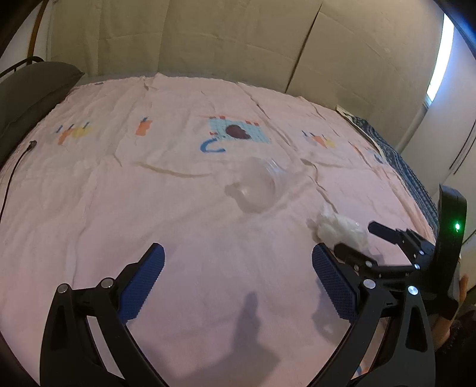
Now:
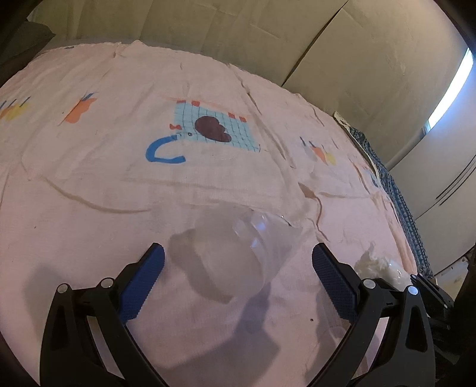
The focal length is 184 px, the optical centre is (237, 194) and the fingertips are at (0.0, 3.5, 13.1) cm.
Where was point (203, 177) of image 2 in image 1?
[238, 157]
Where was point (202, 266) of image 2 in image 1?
[243, 197]
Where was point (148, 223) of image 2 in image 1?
[211, 180]
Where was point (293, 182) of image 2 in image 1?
[296, 158]
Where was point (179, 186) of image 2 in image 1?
[225, 162]
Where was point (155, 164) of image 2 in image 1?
[208, 153]
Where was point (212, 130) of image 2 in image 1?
[237, 133]
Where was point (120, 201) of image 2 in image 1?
[193, 171]
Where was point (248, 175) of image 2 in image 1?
[265, 155]
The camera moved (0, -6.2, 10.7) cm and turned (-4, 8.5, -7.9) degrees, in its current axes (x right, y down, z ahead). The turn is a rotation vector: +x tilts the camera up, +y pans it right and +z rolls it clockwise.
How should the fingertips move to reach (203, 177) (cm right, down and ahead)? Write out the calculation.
In image 1: (238, 157)
Lens distortion: small
Corrected for the turn = (238, 157) rotated by (4, -8.5, 7.9) degrees = (217, 142)
Disparity in y = 142 - 177 = -35 px
Pixels from centre = 142 - 194 = -52 px
Depth = (focal length × move down - pixels from centre × move ahead) / disparity = (184 × (-6.2) - (-52) × 10.7) / (-35) = (-1140.8 - (-556.4)) / (-35) = -584.4 / (-35) = 16.7 cm
Right of the camera = (x - centre x) × depth / focal length = (203 - 237) × 16.7 / 184 = -3.1 cm
Down from the camera = (y - centre y) × depth / focal length = (177 - 194) × 16.7 / 184 = -1.5 cm
From the fingertips = (right, down, depth) - fingertips = (-3.1, -1.5, 16.7) - (0.0, 3.5, 13.1) = (-3.1, -5.0, 3.6) cm
Would closing now pinch that exact spot? no
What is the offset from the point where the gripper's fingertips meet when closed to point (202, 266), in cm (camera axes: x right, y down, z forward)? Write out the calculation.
In image 1: (243, 197)
Lens distortion: small
Corrected for the turn = (243, 197) rotated by (4, -8.5, 7.9) degrees = (216, 183)
Disparity in y = 183 - 266 = -83 px
Pixels from centre = 183 - 194 = -11 px
Depth = (focal length × move down - pixels from centre × move ahead) / disparity = (184 × (-6.2) - (-11) × 10.7) / (-83) = (-1140.8 - (-117.7)) / (-83) = -1023.1 / (-83) = 12.3 cm
Right of the camera ≈ -2.5 cm
Down from the camera ≈ 5.2 cm
From the fingertips = (right, down, depth) - fingertips = (-2.5, 5.2, 12.3) - (0.0, 3.5, 13.1) = (-2.5, 1.7, -0.8) cm
Would closing now pinch that exact spot? maybe
